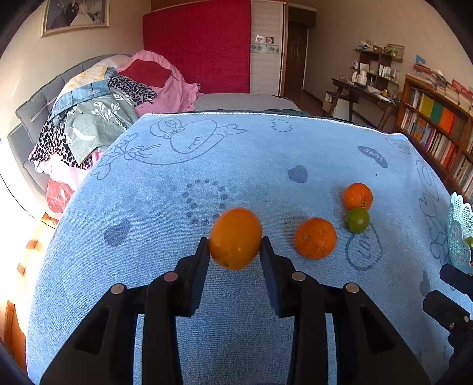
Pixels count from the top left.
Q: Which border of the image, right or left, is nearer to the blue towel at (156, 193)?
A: Left.
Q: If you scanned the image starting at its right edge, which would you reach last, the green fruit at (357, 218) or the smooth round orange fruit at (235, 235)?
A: The smooth round orange fruit.
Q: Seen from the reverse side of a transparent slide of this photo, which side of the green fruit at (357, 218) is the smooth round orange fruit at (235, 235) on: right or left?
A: Right.
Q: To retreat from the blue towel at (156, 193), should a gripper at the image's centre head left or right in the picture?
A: Right.
